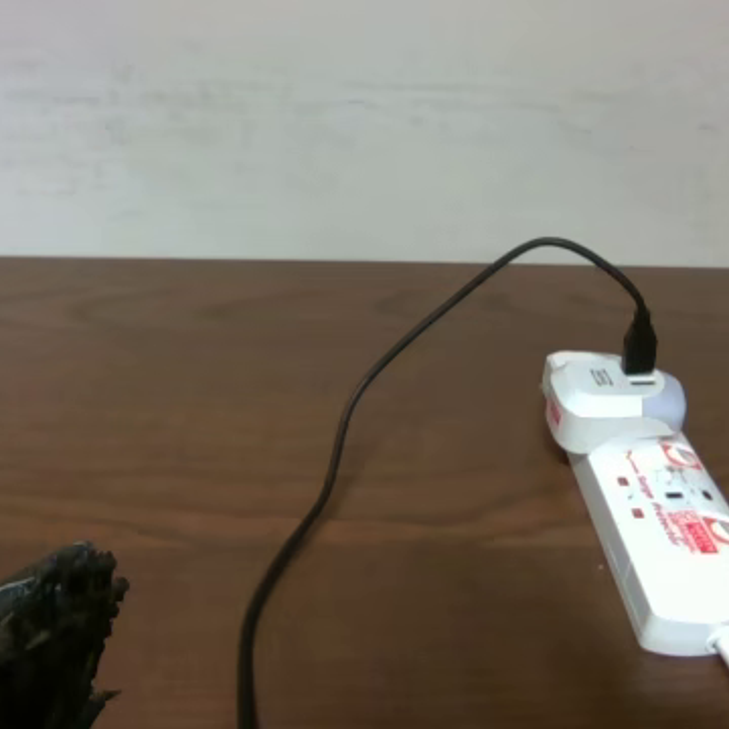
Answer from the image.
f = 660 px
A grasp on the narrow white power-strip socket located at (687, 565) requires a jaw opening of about 6.3 cm.
